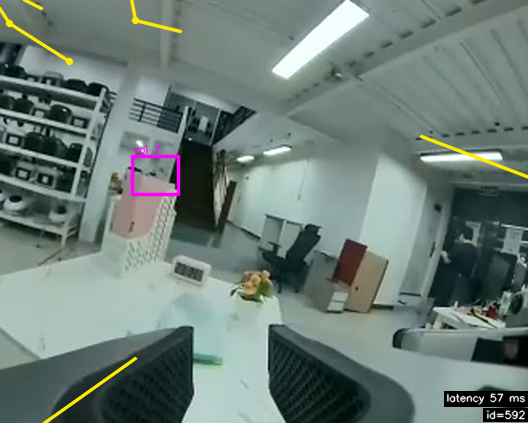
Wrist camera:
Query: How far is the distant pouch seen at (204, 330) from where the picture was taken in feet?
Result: 1.6
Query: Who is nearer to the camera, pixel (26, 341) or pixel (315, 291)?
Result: pixel (26, 341)
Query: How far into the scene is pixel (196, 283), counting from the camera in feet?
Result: 2.6
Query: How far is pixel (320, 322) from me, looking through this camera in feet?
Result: 8.7
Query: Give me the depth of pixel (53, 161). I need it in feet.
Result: 7.1
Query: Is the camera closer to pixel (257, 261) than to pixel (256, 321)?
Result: no
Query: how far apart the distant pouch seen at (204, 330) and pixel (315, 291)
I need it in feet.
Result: 10.2
